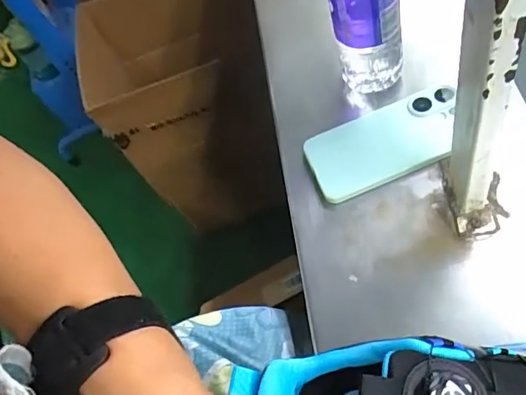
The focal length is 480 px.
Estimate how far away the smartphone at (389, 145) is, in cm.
45.3
